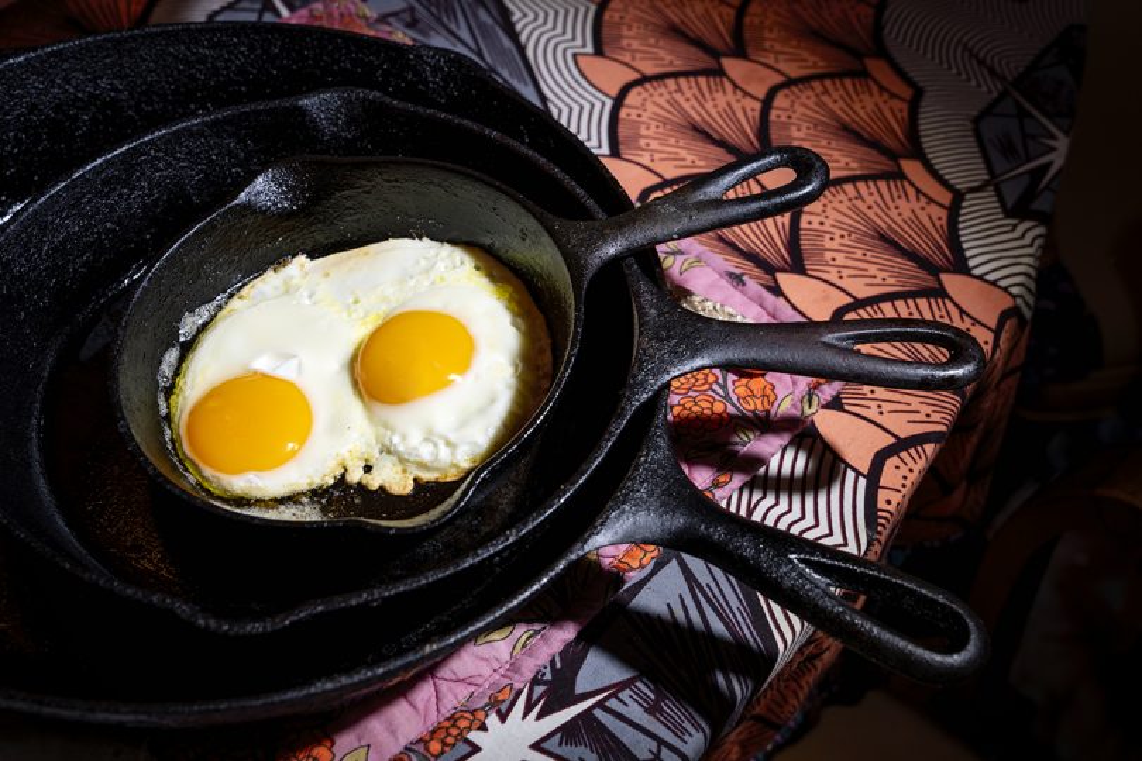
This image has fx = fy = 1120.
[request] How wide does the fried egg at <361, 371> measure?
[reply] about 9.0cm
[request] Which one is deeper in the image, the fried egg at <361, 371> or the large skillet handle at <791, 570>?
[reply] the fried egg
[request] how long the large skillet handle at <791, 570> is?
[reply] about 11.5cm
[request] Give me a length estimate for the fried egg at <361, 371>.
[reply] about 14.2cm
